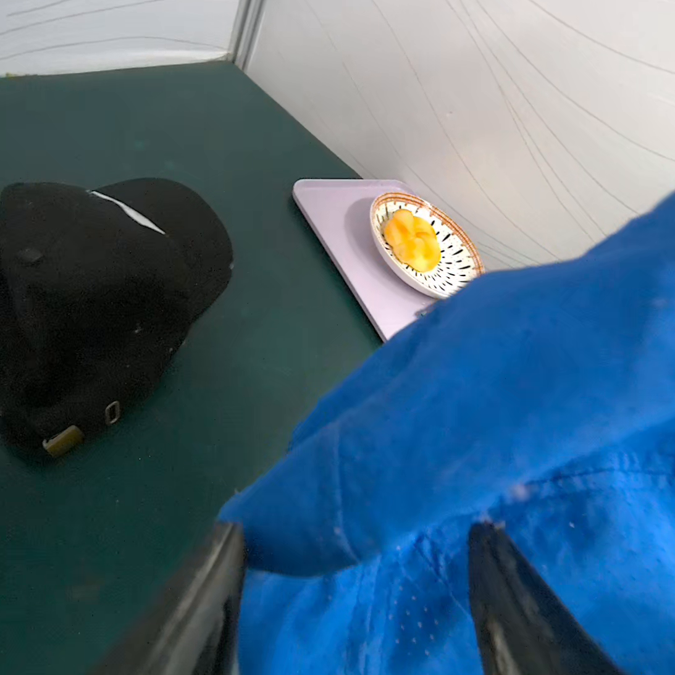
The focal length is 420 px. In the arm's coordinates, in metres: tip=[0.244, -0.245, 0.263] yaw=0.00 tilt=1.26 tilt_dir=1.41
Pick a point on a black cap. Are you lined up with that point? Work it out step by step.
Black cap: pixel (75, 290)
Where the gripper would land if it went straight down: (355, 545)
Gap right in the image ≈ -0.129 m
Gap up in the image ≈ 0.181 m
Image right, in the arm's axes = (cos(yaw), sin(yaw)) = (cos(0.00), sin(0.00)) = (1.000, 0.000)
Image up, in the arm's axes = (-sin(yaw), cos(yaw)) = (0.000, 1.000)
Move = gap right × image right + gap up × image up = -0.129 × (1.000, 0.000) + 0.181 × (0.000, 1.000) = (-0.129, 0.181) m
New position = tip + move = (0.244, -0.245) + (-0.129, 0.181) = (0.115, -0.064) m
Distance to move = √((-0.129)² + 0.181²) = 0.222 m
Lined up (within 0.02 m)? 0.222 ≥ 0.02, so no
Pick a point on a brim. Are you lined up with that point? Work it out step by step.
Brim: pixel (162, 201)
Where the gripper would land if it went straight down: (355, 545)
Gap right in the image ≈ -0.116 m
Gap up in the image ≈ 0.346 m
Image right, in the arm's axes = (cos(yaw), sin(yaw)) = (cos(0.00), sin(0.00)) = (1.000, 0.000)
Image up, in the arm's axes = (-sin(yaw), cos(yaw)) = (0.000, 1.000)
Move = gap right × image right + gap up × image up = -0.116 × (1.000, 0.000) + 0.346 × (0.000, 1.000) = (-0.116, 0.346) m
New position = tip + move = (0.244, -0.245) + (-0.116, 0.346) = (0.128, 0.101) m
Distance to move = √((-0.116)² + 0.346²) = 0.365 m
Lined up (within 0.02 m)? 0.365 ≥ 0.02, so no
